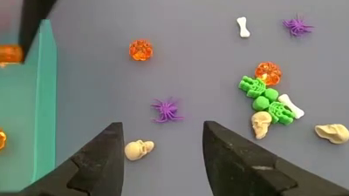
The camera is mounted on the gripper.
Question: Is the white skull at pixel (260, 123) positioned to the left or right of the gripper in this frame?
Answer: Right

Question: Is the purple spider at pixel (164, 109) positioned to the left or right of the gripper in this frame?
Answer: Right

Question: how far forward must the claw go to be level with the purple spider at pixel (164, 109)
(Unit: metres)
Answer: Around 0.139 metres

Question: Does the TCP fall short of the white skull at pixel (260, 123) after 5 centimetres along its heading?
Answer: Yes

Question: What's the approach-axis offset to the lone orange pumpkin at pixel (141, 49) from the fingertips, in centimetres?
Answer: Around 19.1 centimetres

